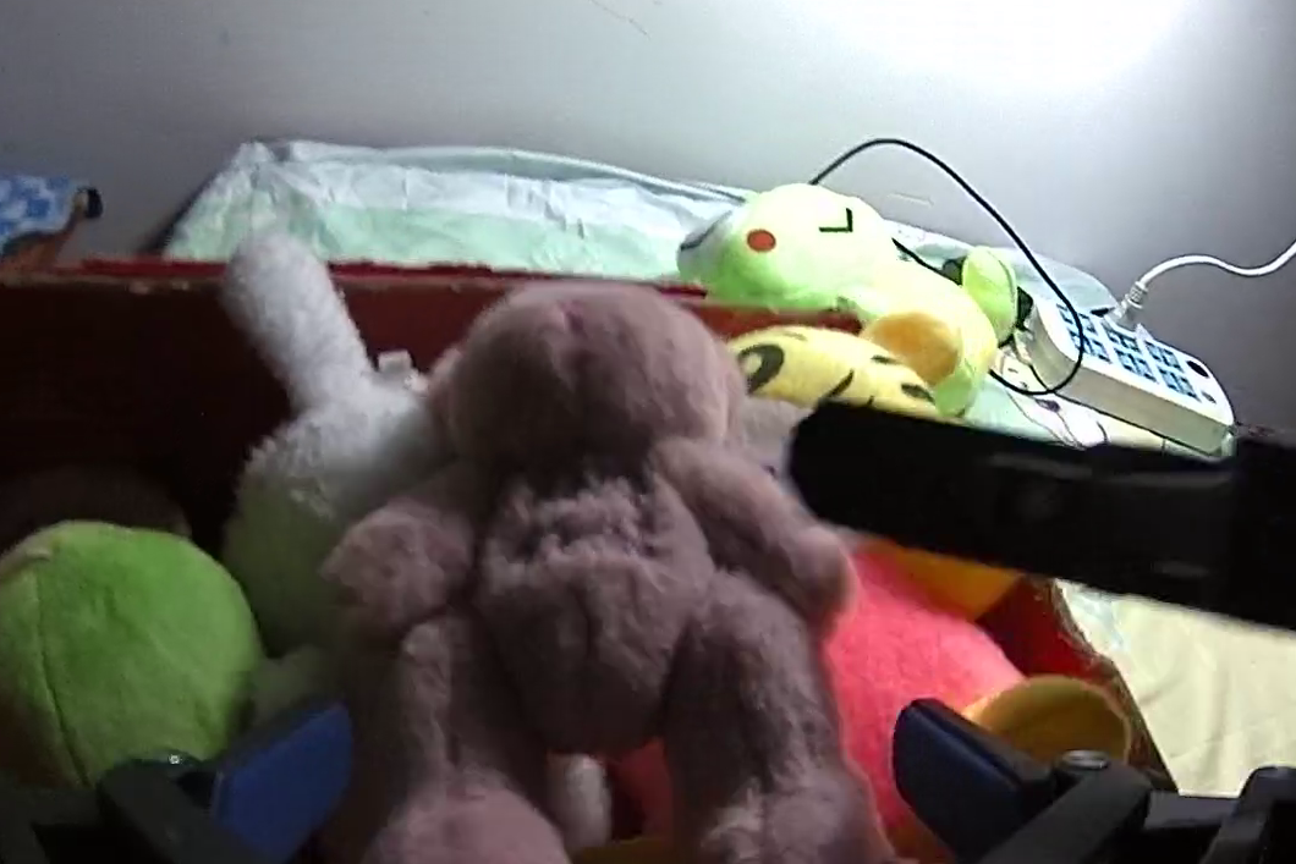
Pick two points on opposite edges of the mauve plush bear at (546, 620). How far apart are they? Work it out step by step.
True size ≈ 10.2 cm
Endpoints: (340, 649), (852, 577)
Apparent size = √((852 − 340)² + (649 − 577)²) = 517 px
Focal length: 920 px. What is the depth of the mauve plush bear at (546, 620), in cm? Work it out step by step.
Distance from the camera = focal length × true size / apparent size = 920 × 10.2 / 517 = 18.2 cm
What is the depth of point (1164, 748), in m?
0.353
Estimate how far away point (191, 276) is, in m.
0.223
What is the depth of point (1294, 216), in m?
0.783
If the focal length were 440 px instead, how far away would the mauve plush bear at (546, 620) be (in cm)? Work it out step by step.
Distance from the camera = focal length × true size / apparent size = 440 × 10.2 / 517 = 8.7 cm
